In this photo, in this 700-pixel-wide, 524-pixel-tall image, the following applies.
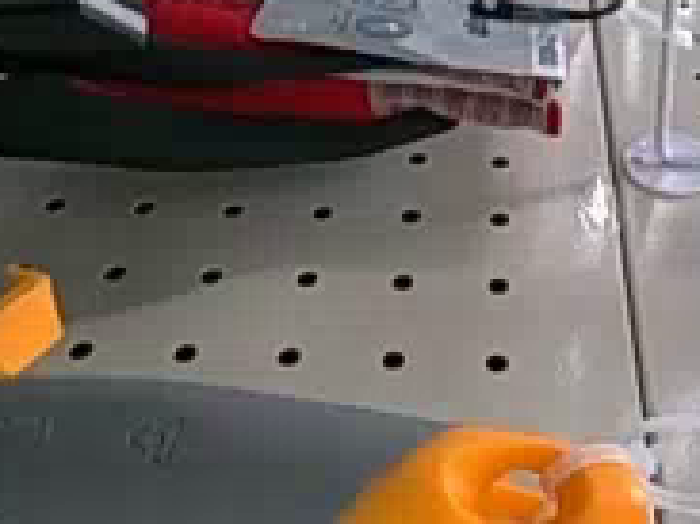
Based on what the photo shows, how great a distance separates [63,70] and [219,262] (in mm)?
71

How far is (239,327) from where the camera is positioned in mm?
250

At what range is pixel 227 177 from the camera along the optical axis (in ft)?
0.97

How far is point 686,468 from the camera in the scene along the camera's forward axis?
201mm

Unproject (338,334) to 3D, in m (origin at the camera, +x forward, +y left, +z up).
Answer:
(0.244, 0.002, -0.021)

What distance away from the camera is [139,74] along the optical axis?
231mm

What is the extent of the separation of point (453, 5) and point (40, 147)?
0.12 meters

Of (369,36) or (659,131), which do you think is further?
(659,131)

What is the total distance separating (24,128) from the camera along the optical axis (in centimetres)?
21.5

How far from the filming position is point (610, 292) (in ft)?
0.80

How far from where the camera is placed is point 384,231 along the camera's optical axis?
0.888 ft

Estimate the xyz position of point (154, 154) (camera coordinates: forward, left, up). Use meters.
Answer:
(0.228, 0.049, 0.028)

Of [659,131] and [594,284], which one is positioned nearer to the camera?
[594,284]

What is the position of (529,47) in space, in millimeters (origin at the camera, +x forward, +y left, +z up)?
(232, -52, 62)

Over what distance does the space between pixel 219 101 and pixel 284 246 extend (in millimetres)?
53

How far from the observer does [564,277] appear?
0.818ft

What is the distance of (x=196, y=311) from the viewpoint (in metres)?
0.26

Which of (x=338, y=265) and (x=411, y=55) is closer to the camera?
(x=411, y=55)

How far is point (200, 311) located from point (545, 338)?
0.331 ft

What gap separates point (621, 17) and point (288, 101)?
182 mm

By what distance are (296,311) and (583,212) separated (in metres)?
0.10
